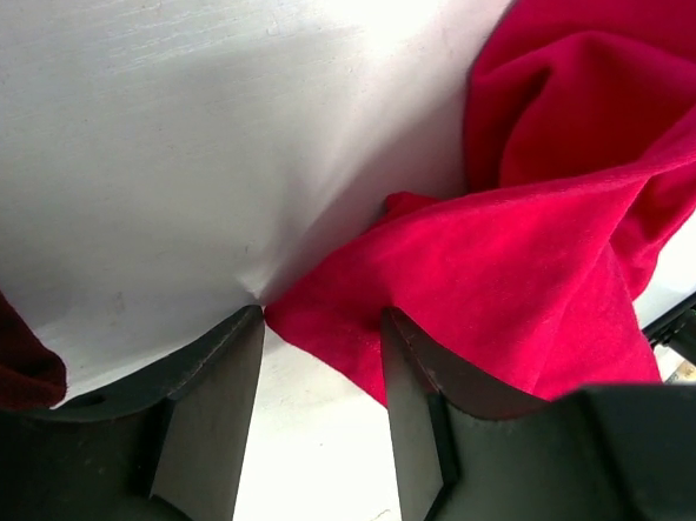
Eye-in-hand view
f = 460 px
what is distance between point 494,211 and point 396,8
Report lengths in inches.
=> 2.3 inches
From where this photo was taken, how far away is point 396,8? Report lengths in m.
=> 0.107 meters
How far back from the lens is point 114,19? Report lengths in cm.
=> 7.8 centimeters
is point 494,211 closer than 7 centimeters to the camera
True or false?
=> False
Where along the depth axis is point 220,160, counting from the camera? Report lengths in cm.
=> 10.6 centimeters
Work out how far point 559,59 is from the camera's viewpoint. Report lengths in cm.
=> 11.9 centimeters
